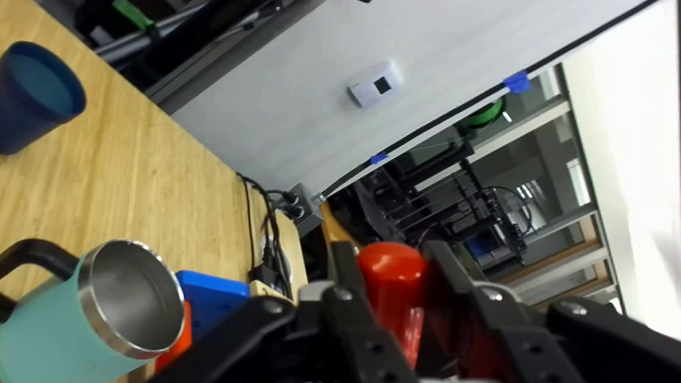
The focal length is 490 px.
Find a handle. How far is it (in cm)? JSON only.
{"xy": [32, 251], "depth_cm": 32.4}
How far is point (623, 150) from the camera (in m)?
3.60
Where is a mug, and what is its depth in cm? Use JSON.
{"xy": [96, 321], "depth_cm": 30.8}
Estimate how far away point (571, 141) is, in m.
4.18
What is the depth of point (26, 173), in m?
0.46
